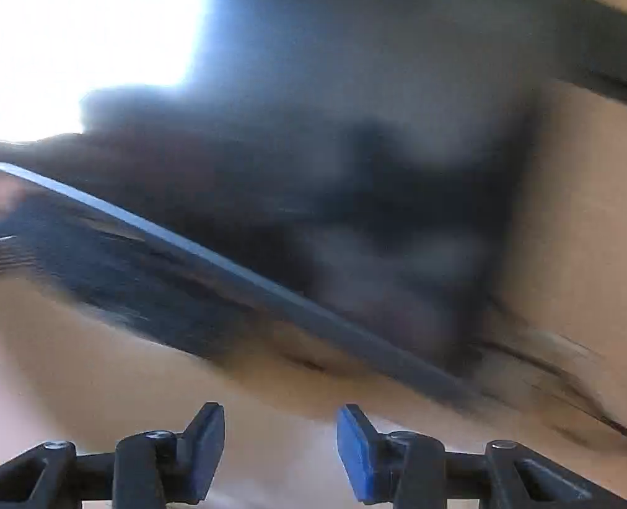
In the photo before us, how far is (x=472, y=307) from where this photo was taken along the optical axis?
0.211 metres

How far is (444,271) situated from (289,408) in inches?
6.83

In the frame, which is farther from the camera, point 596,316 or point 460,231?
point 596,316

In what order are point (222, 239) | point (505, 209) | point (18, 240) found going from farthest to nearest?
point (18, 240), point (222, 239), point (505, 209)

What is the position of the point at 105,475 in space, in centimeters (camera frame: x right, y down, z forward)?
(-4.1, 4.3, 7.8)

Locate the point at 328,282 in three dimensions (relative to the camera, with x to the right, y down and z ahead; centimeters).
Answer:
(0.8, 1.5, 25.5)

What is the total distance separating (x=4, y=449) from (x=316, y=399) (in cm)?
23.2

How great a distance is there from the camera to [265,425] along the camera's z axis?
308 mm

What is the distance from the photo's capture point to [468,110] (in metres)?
0.201

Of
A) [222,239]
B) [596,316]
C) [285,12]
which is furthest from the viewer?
[596,316]

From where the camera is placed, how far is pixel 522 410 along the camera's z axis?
0.367 meters

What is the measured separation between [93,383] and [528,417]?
14.19 inches

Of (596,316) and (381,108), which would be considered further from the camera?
(596,316)

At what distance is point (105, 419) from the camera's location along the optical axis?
273 millimetres

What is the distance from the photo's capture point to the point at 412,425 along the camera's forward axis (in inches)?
13.05

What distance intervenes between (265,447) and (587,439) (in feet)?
0.917

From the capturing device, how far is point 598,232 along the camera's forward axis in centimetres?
33.8

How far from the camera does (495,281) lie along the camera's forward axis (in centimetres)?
20.4

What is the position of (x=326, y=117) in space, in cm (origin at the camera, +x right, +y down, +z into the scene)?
(0.7, -7.4, 24.3)

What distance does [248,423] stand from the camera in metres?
0.306

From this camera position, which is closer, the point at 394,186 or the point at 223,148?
the point at 394,186

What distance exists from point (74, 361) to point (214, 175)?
185 millimetres

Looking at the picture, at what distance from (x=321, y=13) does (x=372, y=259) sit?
0.139 meters
